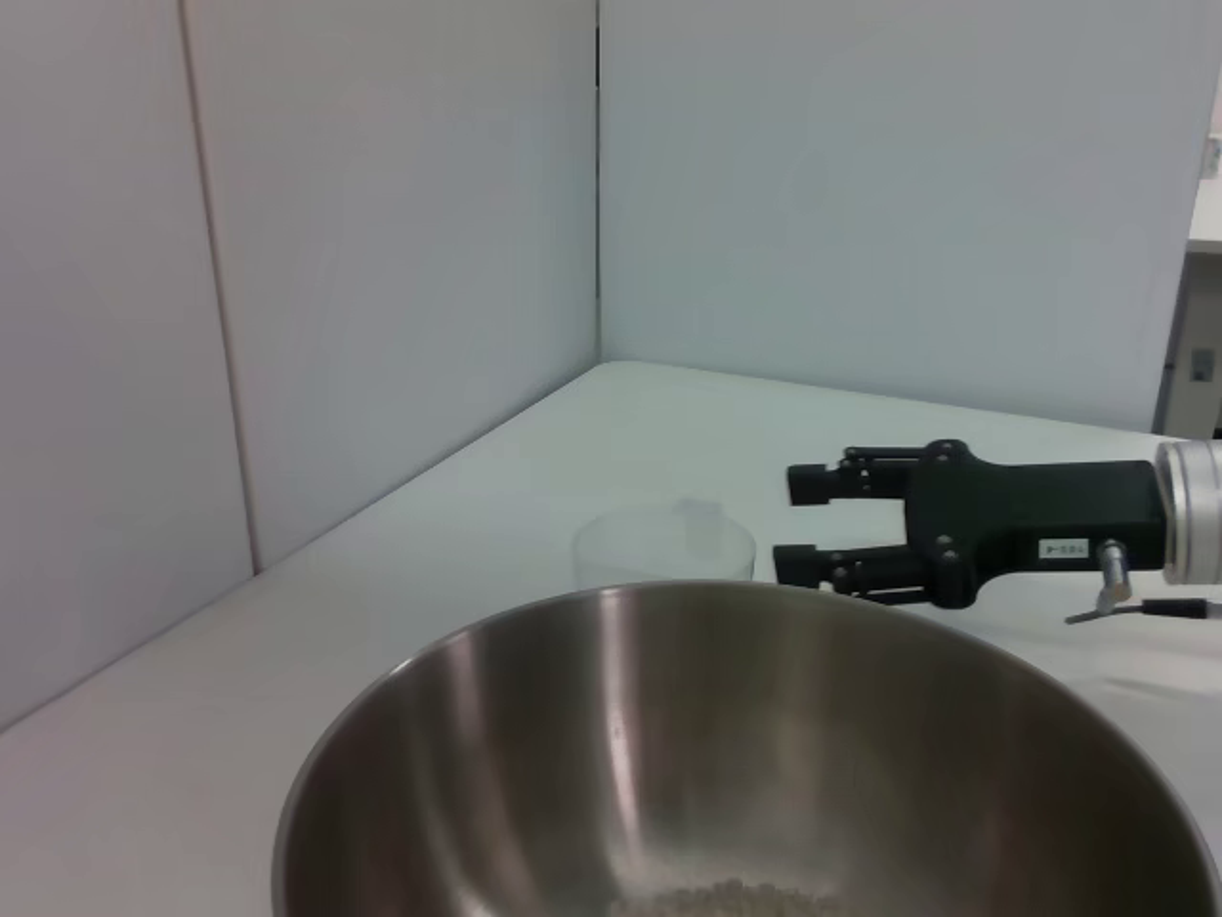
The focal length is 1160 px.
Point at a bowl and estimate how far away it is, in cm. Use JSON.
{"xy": [745, 767], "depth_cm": 38.6}
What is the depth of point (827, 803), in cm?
37.7
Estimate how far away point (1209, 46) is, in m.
0.659
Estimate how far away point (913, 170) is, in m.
0.751
